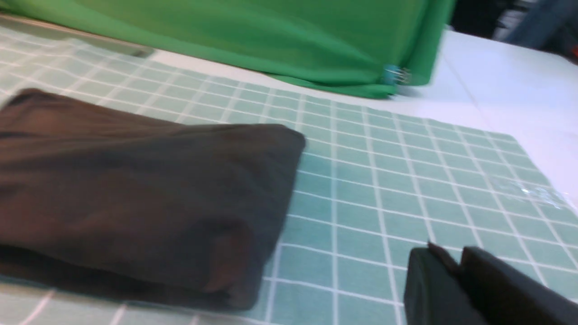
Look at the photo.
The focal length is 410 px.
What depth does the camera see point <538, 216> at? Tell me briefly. That's 38.6 cm.
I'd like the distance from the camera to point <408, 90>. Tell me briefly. Close to 61.4 cm.
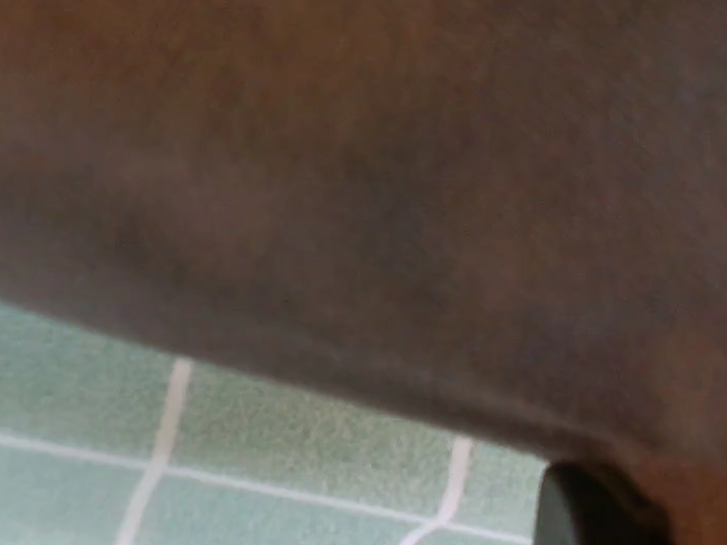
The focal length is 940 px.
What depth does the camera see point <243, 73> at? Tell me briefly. That's 10.0 cm.
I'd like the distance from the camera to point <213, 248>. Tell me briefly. Close to 10.6 cm.
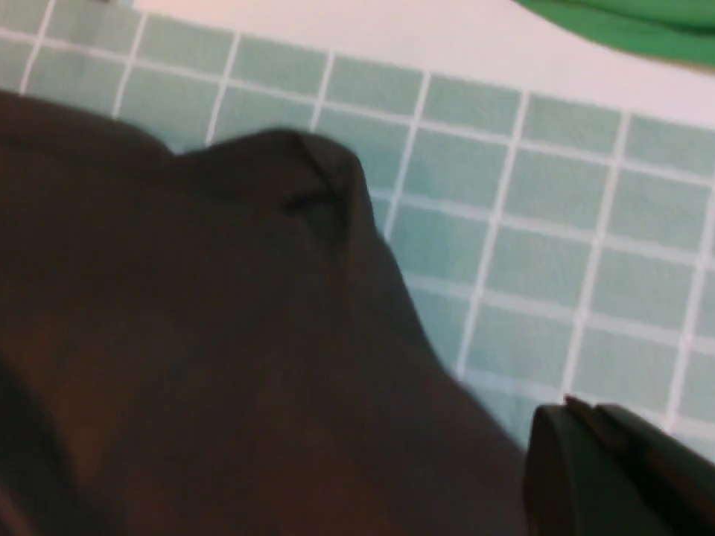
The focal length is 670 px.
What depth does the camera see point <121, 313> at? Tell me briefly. That's 30.5 cm.
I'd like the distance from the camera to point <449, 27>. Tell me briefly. Close to 31.0 cm.
